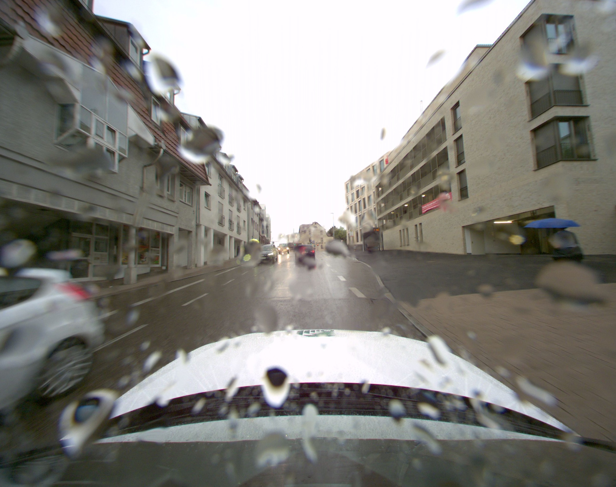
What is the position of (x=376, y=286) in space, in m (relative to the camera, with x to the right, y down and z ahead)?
(2.25, 1.56, 8.11)

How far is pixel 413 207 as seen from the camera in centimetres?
2725

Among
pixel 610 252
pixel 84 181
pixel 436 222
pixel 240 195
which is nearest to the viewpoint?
pixel 84 181

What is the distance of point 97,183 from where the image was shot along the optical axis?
881 cm

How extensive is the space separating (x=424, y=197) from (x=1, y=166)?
30.9 metres

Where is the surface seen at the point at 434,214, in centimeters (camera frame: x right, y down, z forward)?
(1216, -271, 2297)

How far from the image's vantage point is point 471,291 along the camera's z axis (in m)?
6.39

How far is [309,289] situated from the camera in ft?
25.0

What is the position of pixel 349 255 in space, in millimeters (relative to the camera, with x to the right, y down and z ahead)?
(3992, 1477, 24974)

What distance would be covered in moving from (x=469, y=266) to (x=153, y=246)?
60.5ft

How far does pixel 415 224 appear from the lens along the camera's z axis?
26845 millimetres

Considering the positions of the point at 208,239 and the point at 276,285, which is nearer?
the point at 276,285

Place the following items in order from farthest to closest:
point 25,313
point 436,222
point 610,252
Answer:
1. point 436,222
2. point 610,252
3. point 25,313

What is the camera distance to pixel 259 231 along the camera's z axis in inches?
1728

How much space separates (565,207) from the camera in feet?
37.9

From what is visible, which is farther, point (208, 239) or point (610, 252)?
point (208, 239)

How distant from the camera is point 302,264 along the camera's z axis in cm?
1635

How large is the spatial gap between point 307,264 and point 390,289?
965 centimetres

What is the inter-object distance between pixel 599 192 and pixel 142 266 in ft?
83.3

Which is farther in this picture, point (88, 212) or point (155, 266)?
point (155, 266)

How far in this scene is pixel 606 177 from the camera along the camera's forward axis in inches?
461

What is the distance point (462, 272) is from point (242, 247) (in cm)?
2577

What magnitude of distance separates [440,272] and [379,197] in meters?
30.3
